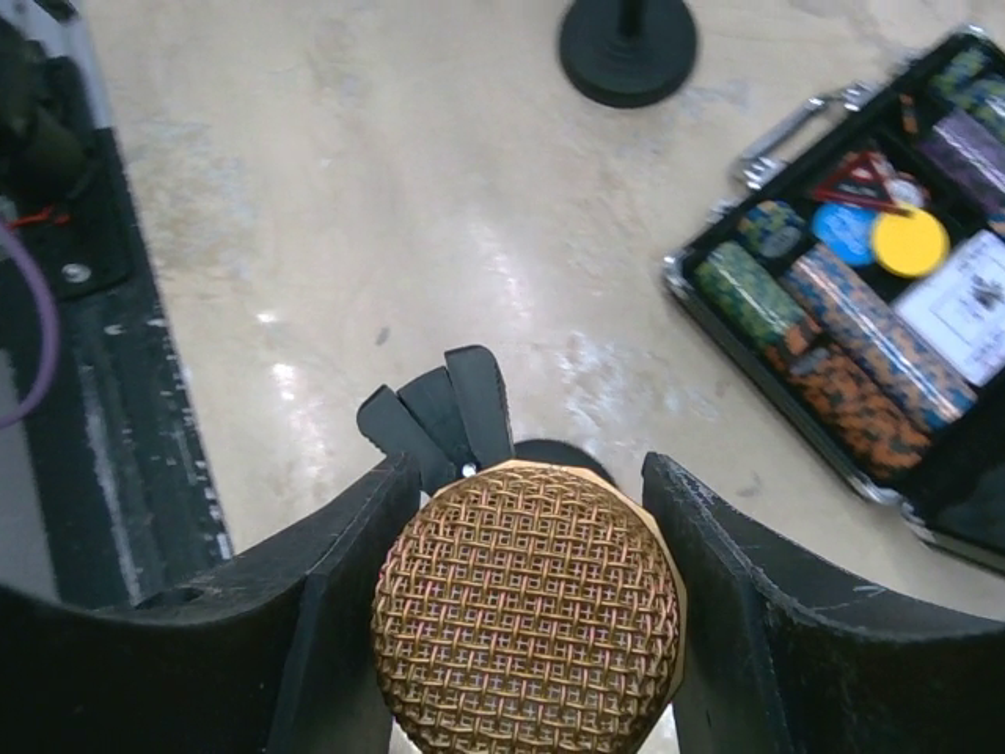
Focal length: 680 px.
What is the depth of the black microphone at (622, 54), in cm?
51.6
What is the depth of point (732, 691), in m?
0.079
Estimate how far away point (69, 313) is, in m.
0.484
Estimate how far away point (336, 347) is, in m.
0.480
